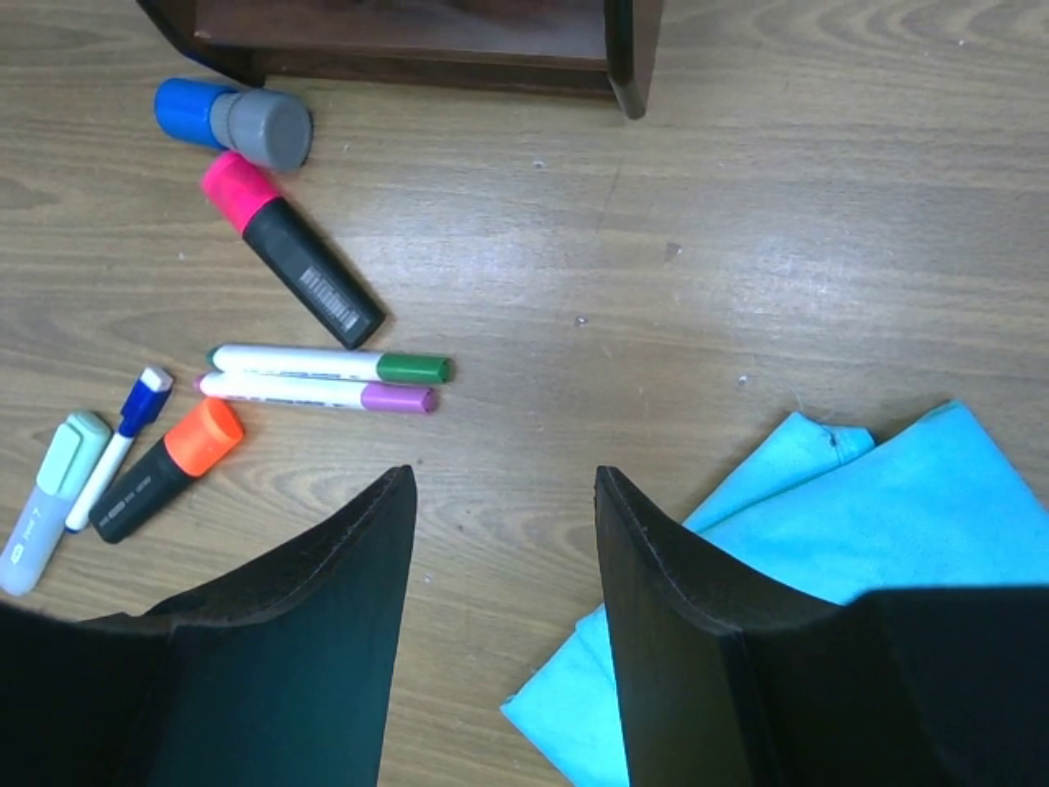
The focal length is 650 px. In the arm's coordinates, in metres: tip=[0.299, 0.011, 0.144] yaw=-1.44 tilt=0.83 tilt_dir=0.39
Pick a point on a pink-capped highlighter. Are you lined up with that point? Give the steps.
Pink-capped highlighter: pixel (241, 192)
Where the gripper would land, going straight down: (595, 419)
Error right in the picture: about -0.157 m
Error up in the picture: about 0.101 m
Picture right, in the arm's axes = (cos(yaw), sin(yaw)) = (cos(-1.44), sin(-1.44)) = (0.130, -0.991)
Picture up, in the arm's axes = (-sin(yaw), cos(yaw)) = (0.991, 0.130)
Move = error right * picture right + error up * picture up = -0.157 * (0.130, -0.991) + 0.101 * (0.991, 0.130) = (0.080, 0.169) m
Goal = tip + move = (0.299, 0.011) + (0.080, 0.169) = (0.379, 0.180) m
Length of the move = sqrt(0.080^2 + 0.169^2) = 0.187 m
Lined up (within 0.02 m)? 0.187 >= 0.02, so no
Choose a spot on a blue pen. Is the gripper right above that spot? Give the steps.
Blue pen: pixel (151, 392)
Where the gripper would land, going straight down: (595, 419)
Error right in the picture: about -0.221 m
Error up in the picture: about 0.010 m
Picture right, in the arm's axes = (cos(yaw), sin(yaw)) = (cos(-1.44), sin(-1.44)) = (0.130, -0.991)
Picture up, in the arm's axes = (-sin(yaw), cos(yaw)) = (0.991, 0.130)
Move = error right * picture right + error up * picture up = -0.221 * (0.130, -0.991) + 0.010 * (0.991, 0.130) = (-0.019, 0.220) m
Goal = tip + move = (0.299, 0.011) + (-0.019, 0.220) = (0.280, 0.231) m
Length of the move = sqrt((-0.019)^2 + 0.220^2) = 0.221 m
Lined up (within 0.02 m)? 0.221 >= 0.02, so no
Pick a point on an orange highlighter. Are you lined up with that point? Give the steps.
Orange highlighter: pixel (205, 435)
Where the gripper would land, going straight down: (595, 419)
Error right in the picture: about -0.186 m
Error up in the picture: about -0.010 m
Picture right, in the arm's axes = (cos(yaw), sin(yaw)) = (cos(-1.44), sin(-1.44)) = (0.130, -0.991)
Picture up, in the arm's axes = (-sin(yaw), cos(yaw)) = (0.991, 0.130)
Move = error right * picture right + error up * picture up = -0.186 * (0.130, -0.991) + (-0.010) * (0.991, 0.130) = (-0.034, 0.183) m
Goal = tip + move = (0.299, 0.011) + (-0.034, 0.183) = (0.265, 0.194) m
Length of the move = sqrt((-0.034)^2 + 0.183^2) = 0.186 m
Lined up (within 0.02 m)? 0.186 >= 0.02, so no
